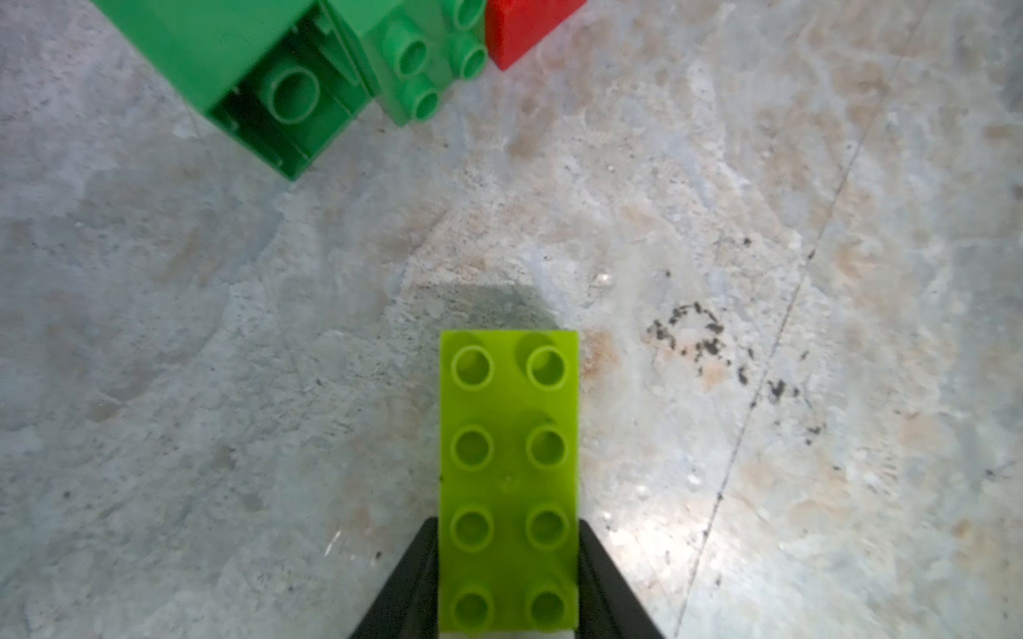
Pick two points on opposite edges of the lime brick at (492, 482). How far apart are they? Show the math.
Real size: about 3.0 cm
Edge pixels: (440, 482), (578, 482)
Apparent size = 578 - 440 = 138 px
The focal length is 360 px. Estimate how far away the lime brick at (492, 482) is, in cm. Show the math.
Depth = focal length * real size / apparent size = 360 * 3.0 / 138 = 7.8 cm
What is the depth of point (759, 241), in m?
0.102
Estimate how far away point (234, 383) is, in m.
0.097
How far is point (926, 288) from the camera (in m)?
0.104
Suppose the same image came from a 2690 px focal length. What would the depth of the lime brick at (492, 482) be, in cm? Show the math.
Depth = focal length * real size / apparent size = 2690 * 3.0 / 138 = 58.5 cm
